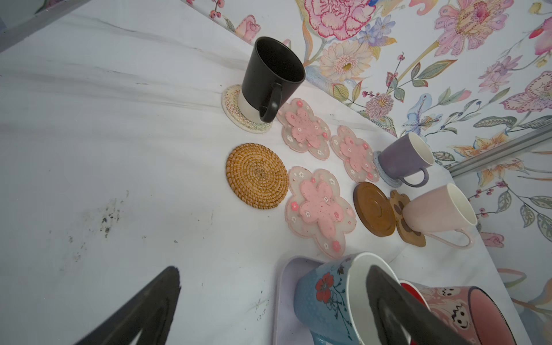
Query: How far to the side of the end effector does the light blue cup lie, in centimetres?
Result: 5 cm to the right
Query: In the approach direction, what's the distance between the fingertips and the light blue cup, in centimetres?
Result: roughly 5 cm
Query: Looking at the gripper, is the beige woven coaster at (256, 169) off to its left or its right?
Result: left
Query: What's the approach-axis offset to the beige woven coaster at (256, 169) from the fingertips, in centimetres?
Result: roughly 21 cm
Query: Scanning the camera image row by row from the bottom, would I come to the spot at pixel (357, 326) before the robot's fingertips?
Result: yes
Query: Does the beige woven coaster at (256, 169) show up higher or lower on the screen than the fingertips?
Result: higher
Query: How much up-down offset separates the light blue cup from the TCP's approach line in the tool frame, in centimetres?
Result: 9 cm down
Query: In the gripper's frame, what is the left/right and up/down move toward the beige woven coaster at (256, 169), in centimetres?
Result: 2 cm to the left, then 5 cm down
